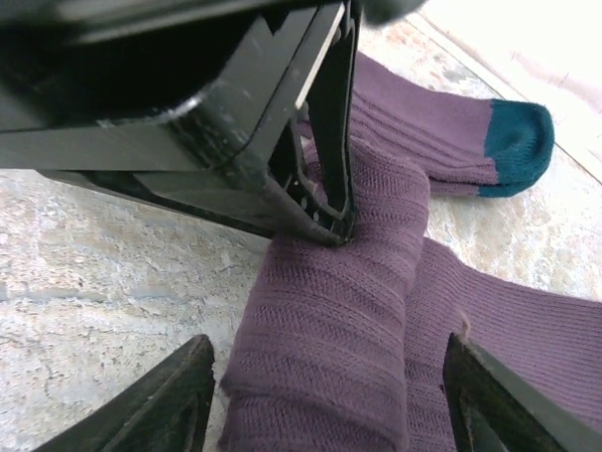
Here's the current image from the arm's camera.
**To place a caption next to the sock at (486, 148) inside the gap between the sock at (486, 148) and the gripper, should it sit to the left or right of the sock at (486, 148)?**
Left

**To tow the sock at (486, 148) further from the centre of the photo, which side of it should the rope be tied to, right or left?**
Right

